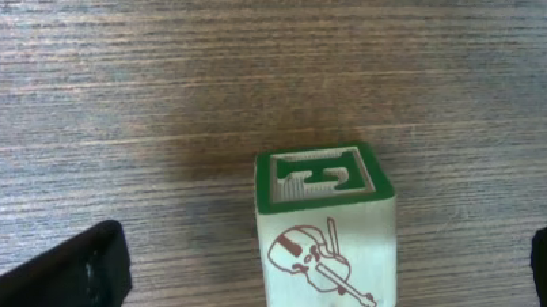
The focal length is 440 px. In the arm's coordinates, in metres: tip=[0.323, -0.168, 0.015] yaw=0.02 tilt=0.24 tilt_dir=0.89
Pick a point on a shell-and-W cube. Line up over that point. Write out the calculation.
Shell-and-W cube: pixel (325, 188)
Spot straight below the gripper: (335, 244)
Error right in the picture ≈ -0.002 m
Error up in the picture ≈ 0.011 m
Picture right, in the arm's axes = (cos(yaw), sin(yaw)) = (cos(0.02), sin(0.02)) = (1.000, 0.020)
Picture up, in the arm's axes = (-sin(yaw), cos(yaw)) = (-0.020, 1.000)
Move = error right * picture right + error up * picture up = -0.002 * (1.000, 0.020) + 0.011 * (-0.020, 1.000) = (-0.002, 0.011) m
Target = tip + move = (0.323, -0.168) + (-0.002, 0.011) = (0.321, -0.157) m
Length of the move = sqrt((-0.002)^2 + 0.011^2) = 0.011 m
Lined up before the move (within 0.02 m)? 0.011 < 0.02, so yes
